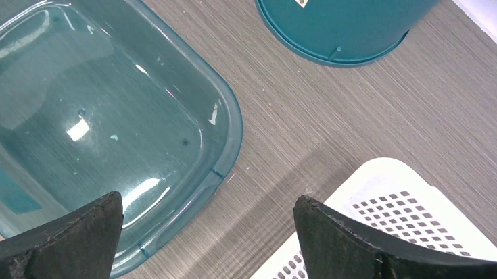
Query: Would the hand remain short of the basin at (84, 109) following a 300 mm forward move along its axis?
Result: Nope
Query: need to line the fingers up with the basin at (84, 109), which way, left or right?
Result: Left
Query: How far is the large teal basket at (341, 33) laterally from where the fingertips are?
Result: Right 158 mm
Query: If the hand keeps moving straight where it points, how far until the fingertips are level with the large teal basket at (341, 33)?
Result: Approx. 262 mm
